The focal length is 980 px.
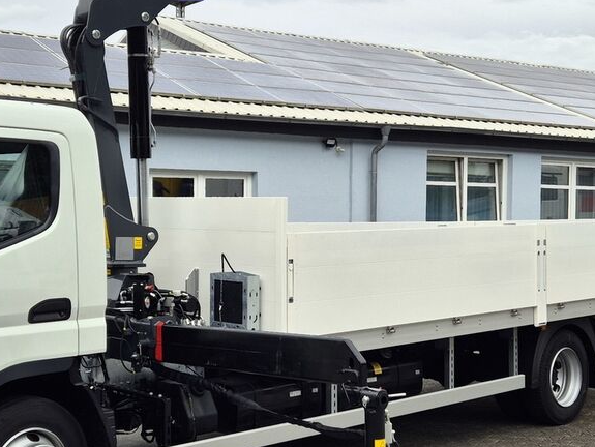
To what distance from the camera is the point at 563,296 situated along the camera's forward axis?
325 inches

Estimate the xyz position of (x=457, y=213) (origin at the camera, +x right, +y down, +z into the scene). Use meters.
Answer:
(2.81, -0.17, 17.40)

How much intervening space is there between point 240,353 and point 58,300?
3.45 ft

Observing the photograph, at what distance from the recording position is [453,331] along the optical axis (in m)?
7.31

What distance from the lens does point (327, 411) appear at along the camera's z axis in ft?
21.9

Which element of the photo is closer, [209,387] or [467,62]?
[209,387]

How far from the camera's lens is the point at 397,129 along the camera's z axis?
632 inches

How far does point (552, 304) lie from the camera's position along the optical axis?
8.18 meters

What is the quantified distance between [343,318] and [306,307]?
0.36 metres

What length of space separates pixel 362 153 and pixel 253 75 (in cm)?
221

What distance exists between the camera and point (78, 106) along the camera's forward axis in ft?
20.8

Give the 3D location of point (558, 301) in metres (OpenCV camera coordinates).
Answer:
(2.15, 0.65, 8.21)

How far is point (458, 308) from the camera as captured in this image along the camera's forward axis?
7263 mm

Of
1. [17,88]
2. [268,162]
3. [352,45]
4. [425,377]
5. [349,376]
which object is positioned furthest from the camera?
[352,45]

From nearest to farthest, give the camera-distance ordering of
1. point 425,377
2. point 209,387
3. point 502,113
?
point 209,387
point 425,377
point 502,113

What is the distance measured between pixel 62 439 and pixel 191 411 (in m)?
0.91

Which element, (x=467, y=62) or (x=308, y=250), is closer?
(x=308, y=250)

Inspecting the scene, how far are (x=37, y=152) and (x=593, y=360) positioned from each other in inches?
229

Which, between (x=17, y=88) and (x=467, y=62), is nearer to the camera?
(x=17, y=88)

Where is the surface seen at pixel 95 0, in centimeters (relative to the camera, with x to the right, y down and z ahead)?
(-133, -147, 643)

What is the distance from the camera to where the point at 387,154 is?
16125 millimetres

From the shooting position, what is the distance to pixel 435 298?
7.02 m

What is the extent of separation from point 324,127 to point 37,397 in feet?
33.8
